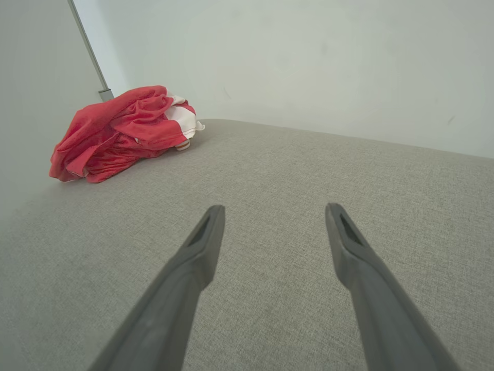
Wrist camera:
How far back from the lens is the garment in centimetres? 38.1
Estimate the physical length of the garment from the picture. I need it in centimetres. 23.3
